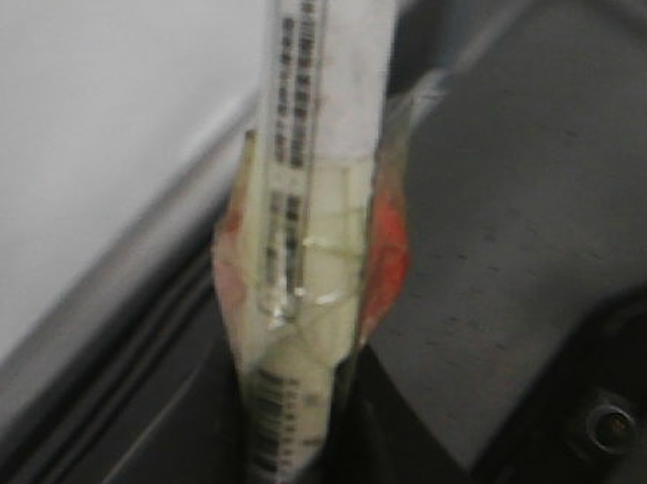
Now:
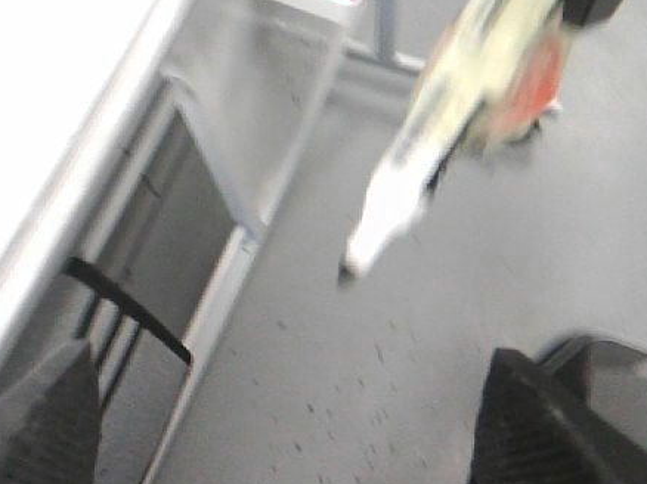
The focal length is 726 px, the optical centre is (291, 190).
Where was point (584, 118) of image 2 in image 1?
out of view
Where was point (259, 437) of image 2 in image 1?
hidden
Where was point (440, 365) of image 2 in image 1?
[552, 265]
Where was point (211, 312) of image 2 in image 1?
hidden
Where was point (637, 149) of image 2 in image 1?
out of view
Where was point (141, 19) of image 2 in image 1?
out of view
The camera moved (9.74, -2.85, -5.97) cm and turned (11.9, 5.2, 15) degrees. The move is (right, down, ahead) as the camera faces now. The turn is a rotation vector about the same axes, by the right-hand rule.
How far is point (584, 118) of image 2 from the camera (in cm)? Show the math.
Same point in image 1: out of view, so can't triangulate
Depth ≈ 125.2 cm
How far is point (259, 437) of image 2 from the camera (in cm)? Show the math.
Same point in image 1: hidden, so can't triangulate
Depth ≈ 107.7 cm
